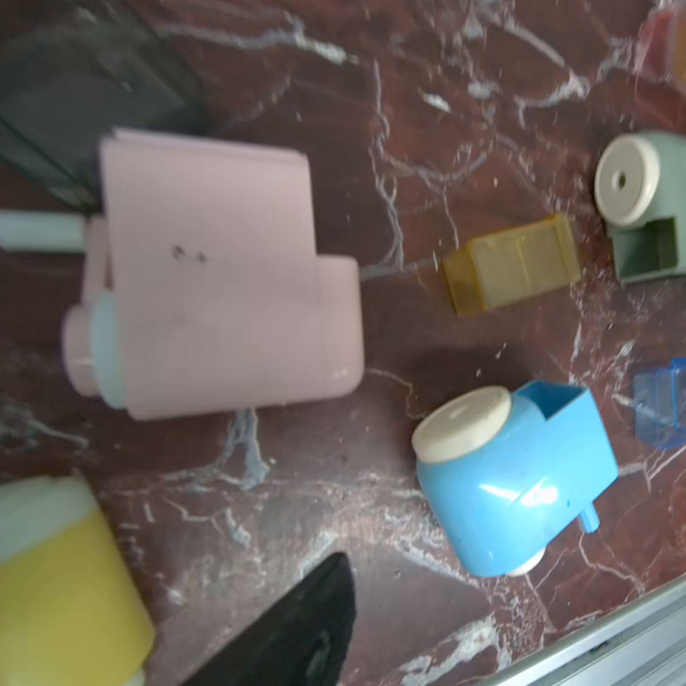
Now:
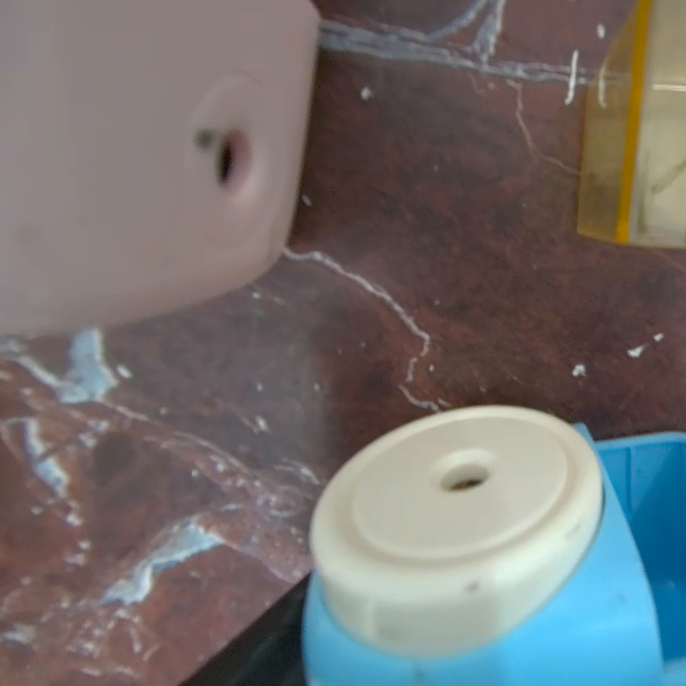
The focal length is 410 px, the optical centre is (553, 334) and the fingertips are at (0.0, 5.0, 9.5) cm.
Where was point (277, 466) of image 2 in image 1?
[356, 478]
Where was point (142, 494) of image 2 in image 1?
[292, 525]
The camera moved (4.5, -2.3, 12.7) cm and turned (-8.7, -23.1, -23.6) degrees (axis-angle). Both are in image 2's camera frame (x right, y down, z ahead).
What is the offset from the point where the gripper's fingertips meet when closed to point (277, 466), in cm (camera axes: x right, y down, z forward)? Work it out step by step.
In image 1: (356, 478)
Lens distortion: small
Corrected for the turn = (356, 478) rotated by (8.7, 23.1, 23.6) degrees = (511, 354)
Shift in x = 511 - 277 = 234 px
Pixels from centre = 511 - 553 = -42 px
Depth = (focal length * move right - pixels from centre * move ahead) / shift = (410 * 4.5 - (-42) * 12.7) / 234 = (1845 - (-533.4)) / 234 = 2378.4 / 234 = 10.2 cm
Right of the camera ~ -6.9 cm
Down from the camera ~ 3.0 cm
From the fingertips = (right, down, depth) - fingertips = (-6.9, 3.0, 10.2) - (0.0, 5.0, 9.5) = (-6.9, -2.0, 0.7) cm
Would closing now pinch that exact spot? no
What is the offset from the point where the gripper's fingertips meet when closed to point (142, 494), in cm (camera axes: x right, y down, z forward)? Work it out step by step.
In image 1: (292, 525)
Lens distortion: small
Corrected for the turn = (292, 525) rotated by (8.7, 23.1, 23.6) degrees = (457, 365)
Shift in x = 457 - 142 = 315 px
Pixels from centre = 457 - 553 = -96 px
Depth = (focal length * move right - pixels from centre * move ahead) / shift = (410 * 4.5 - (-96) * 12.7) / 315 = (1845 - (-1219.2)) / 315 = 3064.2 / 315 = 9.7 cm
Right of the camera ~ -9.8 cm
Down from the camera ~ 3.5 cm
From the fingertips = (right, down, depth) - fingertips = (-9.8, 3.5, 9.7) - (0.0, 5.0, 9.5) = (-9.8, -1.5, 0.2) cm
Would closing now pinch that exact spot? no
